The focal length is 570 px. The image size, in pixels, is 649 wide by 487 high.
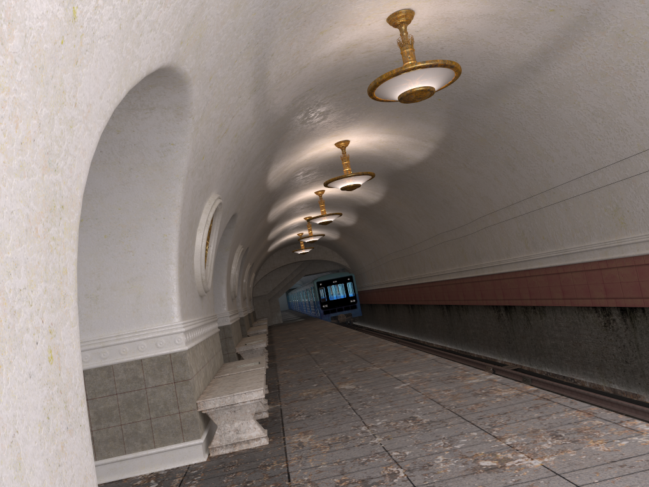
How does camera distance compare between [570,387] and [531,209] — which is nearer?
[570,387]

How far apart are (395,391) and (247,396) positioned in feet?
6.63

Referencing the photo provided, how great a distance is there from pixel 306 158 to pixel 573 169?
5.04 m

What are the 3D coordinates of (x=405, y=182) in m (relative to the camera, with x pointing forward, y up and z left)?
(13.44, 1.45, -1.92)

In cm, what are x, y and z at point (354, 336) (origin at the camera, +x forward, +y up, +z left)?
(1447, -237, -78)

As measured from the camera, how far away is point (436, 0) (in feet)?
19.3

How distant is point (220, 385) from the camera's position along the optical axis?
584cm

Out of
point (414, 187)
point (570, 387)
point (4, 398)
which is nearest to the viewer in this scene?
point (4, 398)

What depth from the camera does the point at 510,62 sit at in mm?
6991

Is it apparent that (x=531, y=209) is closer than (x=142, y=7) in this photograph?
No

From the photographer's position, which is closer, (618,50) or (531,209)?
(618,50)

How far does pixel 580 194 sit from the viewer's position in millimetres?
8113

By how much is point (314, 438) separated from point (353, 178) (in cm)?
624

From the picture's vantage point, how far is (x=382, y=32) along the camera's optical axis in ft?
21.0

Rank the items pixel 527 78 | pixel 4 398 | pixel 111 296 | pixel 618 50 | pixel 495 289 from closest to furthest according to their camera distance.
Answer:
pixel 4 398, pixel 111 296, pixel 618 50, pixel 527 78, pixel 495 289

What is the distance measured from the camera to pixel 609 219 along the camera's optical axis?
775cm

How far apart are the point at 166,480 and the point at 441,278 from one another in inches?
471

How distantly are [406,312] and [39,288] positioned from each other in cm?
1935

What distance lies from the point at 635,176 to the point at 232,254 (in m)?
7.36

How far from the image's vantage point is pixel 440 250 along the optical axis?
15.1m

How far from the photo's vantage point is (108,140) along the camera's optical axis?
14.5 ft

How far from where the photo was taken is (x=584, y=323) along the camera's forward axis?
358 inches

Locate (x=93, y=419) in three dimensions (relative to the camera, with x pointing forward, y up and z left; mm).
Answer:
(4902, -1522, 1998)
